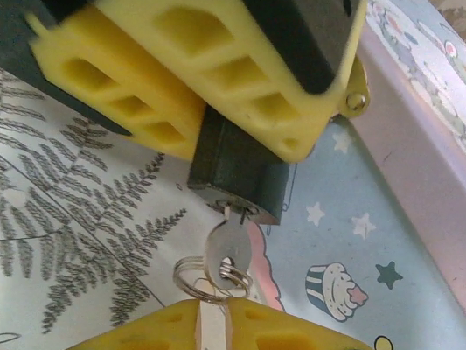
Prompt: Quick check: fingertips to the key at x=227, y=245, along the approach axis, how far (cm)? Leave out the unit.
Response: 1.8

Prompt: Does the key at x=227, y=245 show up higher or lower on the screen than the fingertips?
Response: higher

